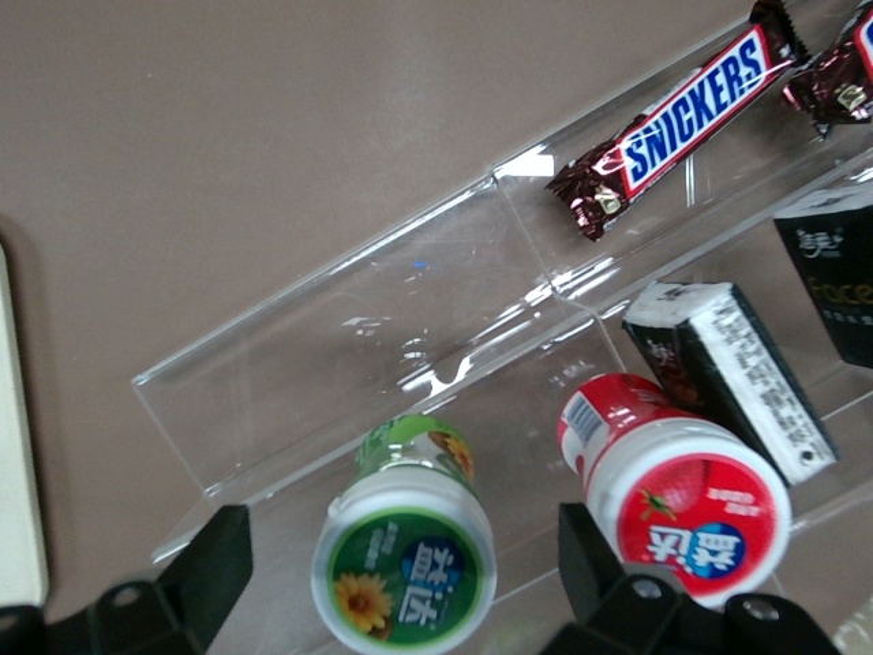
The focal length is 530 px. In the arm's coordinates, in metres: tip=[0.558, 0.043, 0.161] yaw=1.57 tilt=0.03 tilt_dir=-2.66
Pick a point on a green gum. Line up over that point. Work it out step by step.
Green gum: pixel (405, 551)
Going straight down, the gripper lands at: (409, 508)
Gap right in the picture: about -0.001 m
Gap up in the picture: about -0.010 m
Picture right, in the arm's axes = (cos(yaw), sin(yaw)) = (cos(1.57), sin(1.57)) = (0.001, 1.000)
Picture up, in the arm's axes = (-sin(yaw), cos(yaw)) = (-1.000, 0.001)
Move = gap right * picture right + gap up * picture up = -0.001 * (0.001, 1.000) + (-0.010) * (-1.000, 0.001) = (0.010, -0.001) m
Goal = tip + move = (0.558, 0.043) + (0.010, -0.001) = (0.568, 0.042) m
Length of the move = sqrt(0.010^2 + (-0.001)^2) = 0.010 m
Lined up before the move (within 0.02 m)? 0.010 < 0.02, so yes
